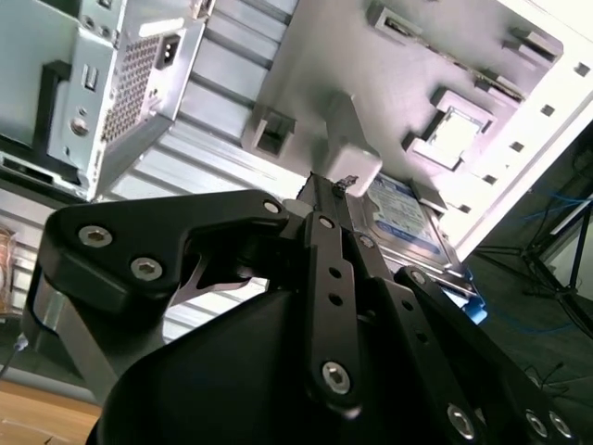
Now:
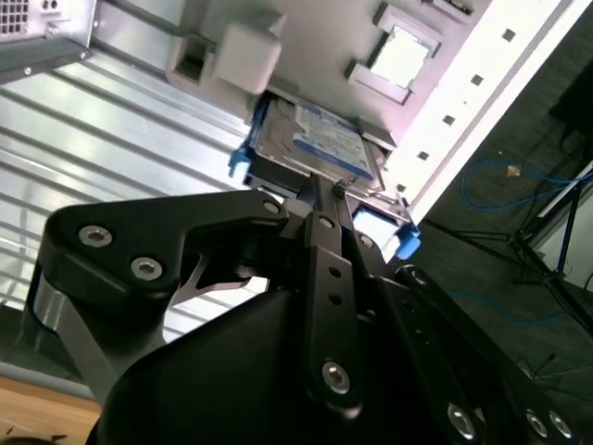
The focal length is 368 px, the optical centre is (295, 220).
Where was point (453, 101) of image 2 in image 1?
[497, 165]
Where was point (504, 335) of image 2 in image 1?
[513, 344]
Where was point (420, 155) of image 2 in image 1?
[462, 208]
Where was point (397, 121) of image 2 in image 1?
[446, 183]
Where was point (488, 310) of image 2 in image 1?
[498, 320]
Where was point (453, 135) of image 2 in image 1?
[494, 193]
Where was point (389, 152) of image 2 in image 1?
[442, 214]
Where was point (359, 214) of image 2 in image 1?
hidden
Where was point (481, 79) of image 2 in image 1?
[522, 146]
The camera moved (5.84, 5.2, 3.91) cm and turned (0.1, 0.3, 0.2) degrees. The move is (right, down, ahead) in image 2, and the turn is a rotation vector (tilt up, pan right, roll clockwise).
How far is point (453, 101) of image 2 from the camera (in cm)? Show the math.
In image 1: (497, 165)
Lens distortion: small
Without the rotation = (497, 165) rotated by (-0.1, -0.3, -0.2) degrees = (494, 165)
Parallax in y = 165 - 101 = 64 px
Pixels from centre = 165 - 220 = -55 px
Depth = (focal length * move down - pixels from centre * move ahead) / parallax = (368 * 5.2 - (-55) * 3.91) / 64 = (1913.6 - (-215.05)) / 64 = 2128.65 / 64 = 33.3 cm
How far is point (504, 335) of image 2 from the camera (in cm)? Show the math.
In image 1: (513, 344)
Lens distortion: small
Without the rotation = (513, 344) rotated by (-0.1, -0.3, -0.2) degrees = (511, 344)
Parallax in y = 344 - 335 = 9 px, too small to triangulate
Depth by eye: about 162.1 cm
